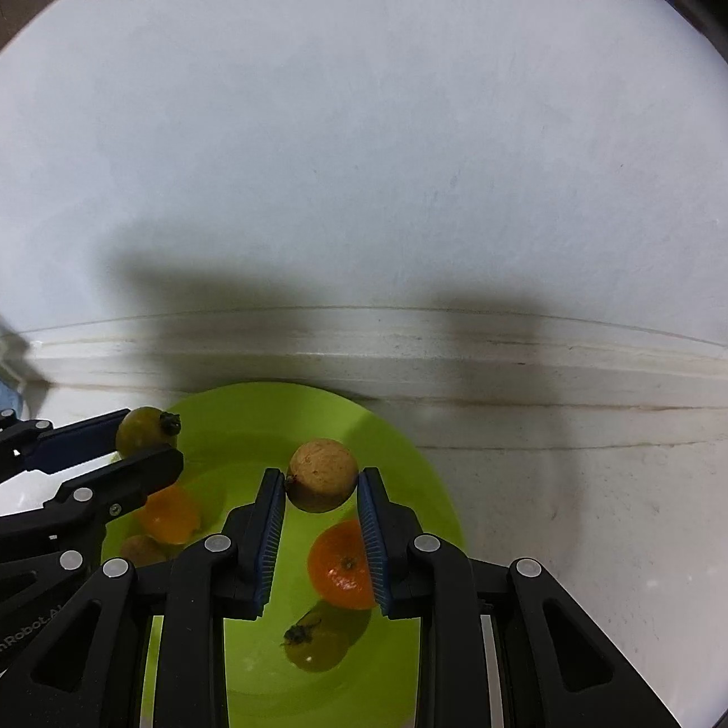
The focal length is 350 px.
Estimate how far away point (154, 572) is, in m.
0.069
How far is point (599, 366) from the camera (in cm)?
14.7
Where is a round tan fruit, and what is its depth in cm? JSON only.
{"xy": [321, 475], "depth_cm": 11.2}
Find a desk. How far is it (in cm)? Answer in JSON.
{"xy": [596, 504], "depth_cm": 14.7}
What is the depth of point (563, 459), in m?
0.166
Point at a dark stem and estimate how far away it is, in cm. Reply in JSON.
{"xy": [297, 634], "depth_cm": 12.0}
